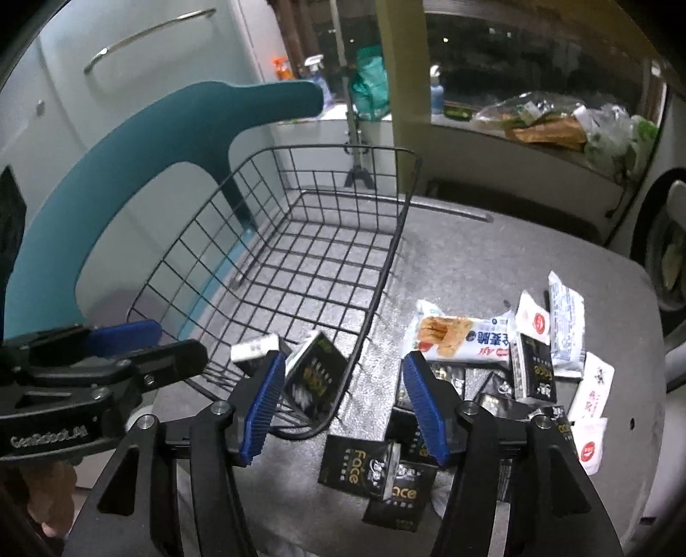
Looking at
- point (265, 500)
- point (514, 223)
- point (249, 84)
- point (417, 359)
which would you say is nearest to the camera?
point (417, 359)

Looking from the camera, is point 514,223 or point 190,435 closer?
point 190,435

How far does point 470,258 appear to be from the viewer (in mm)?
306

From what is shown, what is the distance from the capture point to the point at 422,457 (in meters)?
0.179

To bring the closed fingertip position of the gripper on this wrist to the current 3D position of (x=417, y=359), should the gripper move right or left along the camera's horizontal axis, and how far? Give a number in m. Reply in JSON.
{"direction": "right", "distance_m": 0.030}

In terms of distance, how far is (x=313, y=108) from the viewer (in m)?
0.310

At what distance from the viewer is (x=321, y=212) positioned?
1.228 feet

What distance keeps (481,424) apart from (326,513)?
0.209 m

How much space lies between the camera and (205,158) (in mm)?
356

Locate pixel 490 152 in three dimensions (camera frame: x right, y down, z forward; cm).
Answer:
(47.4, -43.9, 67.1)

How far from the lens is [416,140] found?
54.7 centimetres

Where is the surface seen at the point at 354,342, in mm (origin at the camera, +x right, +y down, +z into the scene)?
(13, 55, 275)

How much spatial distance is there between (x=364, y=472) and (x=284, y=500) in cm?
9.5

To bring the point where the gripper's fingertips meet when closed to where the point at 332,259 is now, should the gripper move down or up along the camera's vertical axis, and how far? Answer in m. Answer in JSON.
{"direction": "up", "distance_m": 0.076}

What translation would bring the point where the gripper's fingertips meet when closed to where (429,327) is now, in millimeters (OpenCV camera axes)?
(82, -1, 113)

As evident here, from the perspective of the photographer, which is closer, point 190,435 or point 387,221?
point 190,435

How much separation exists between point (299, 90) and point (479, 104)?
737 millimetres

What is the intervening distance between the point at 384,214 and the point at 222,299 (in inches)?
9.98

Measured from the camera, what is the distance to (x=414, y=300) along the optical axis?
290 millimetres

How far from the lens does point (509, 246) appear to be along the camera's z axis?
0.305 meters

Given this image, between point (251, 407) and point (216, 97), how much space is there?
42.9 cm

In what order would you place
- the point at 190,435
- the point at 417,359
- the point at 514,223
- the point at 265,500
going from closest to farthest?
the point at 190,435 < the point at 417,359 < the point at 265,500 < the point at 514,223

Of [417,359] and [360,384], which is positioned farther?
[360,384]

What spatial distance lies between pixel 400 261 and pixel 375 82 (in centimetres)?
69.8

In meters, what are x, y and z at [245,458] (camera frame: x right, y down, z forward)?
(-0.027, 0.048, 0.061)

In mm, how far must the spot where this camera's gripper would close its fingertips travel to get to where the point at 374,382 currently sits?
134

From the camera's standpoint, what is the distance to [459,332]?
231 millimetres
